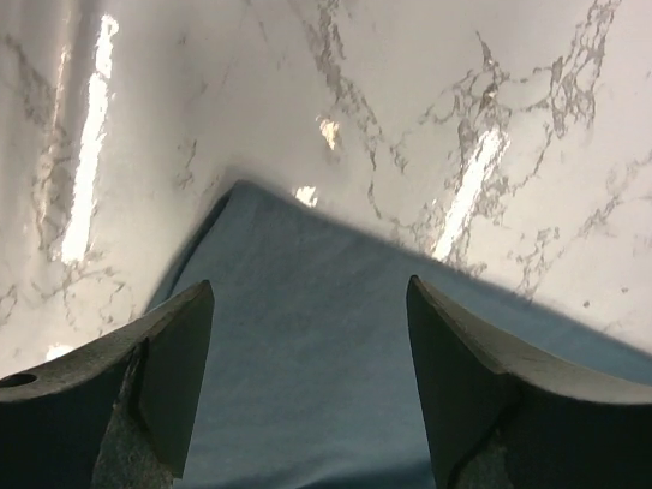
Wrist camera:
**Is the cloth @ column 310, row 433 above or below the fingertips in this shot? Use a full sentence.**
The cloth @ column 310, row 433 appears below the fingertips in the shot.

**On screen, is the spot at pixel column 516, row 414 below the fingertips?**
Yes.

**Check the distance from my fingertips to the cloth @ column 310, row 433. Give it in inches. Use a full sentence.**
The gap from the gripper tips to the cloth @ column 310, row 433 is around 5.1 in.

